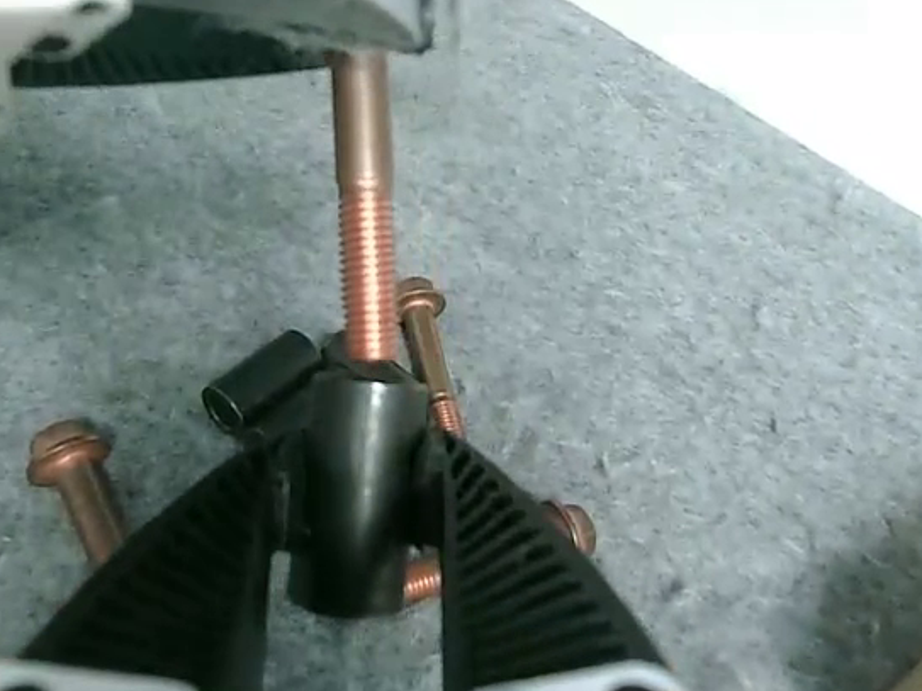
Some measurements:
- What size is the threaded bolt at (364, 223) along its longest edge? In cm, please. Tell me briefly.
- 4.9 cm.
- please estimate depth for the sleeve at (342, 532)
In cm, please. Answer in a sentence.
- That's 11.7 cm.
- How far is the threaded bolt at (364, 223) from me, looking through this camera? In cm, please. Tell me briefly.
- About 12.1 cm.
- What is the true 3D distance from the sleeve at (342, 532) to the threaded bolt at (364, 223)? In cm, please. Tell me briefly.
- Somewhere around 4.8 cm.
